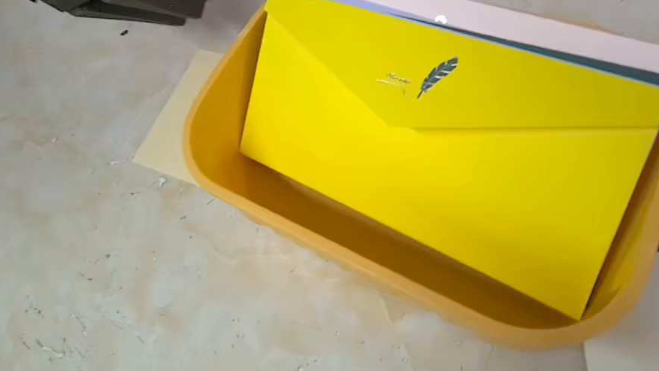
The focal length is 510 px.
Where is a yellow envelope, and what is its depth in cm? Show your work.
Location: (486, 145)
Endpoints: (259, 53), (626, 206)
Size in the image = √((626 − 259)² + (206 − 53)²) = 398 px
True size ≈ 21.7 cm
Distance = focal length × true size / size in the image = 510 × 21.7 / 398 = 27.8 cm
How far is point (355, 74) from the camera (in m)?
0.296
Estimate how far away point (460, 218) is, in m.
0.274
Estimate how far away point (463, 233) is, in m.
0.274
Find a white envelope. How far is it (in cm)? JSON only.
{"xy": [511, 26], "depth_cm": 27.0}
